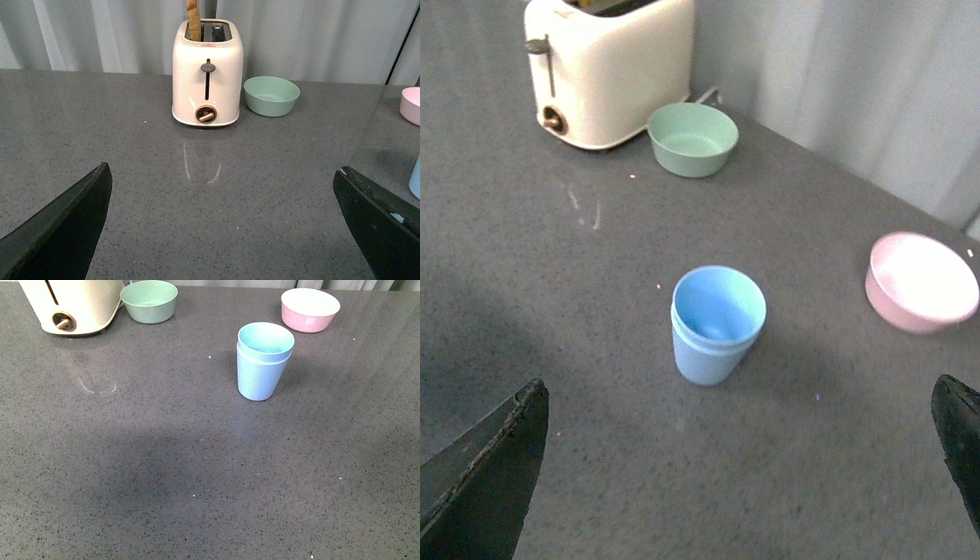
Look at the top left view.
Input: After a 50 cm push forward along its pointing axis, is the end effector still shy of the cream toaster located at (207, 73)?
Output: No
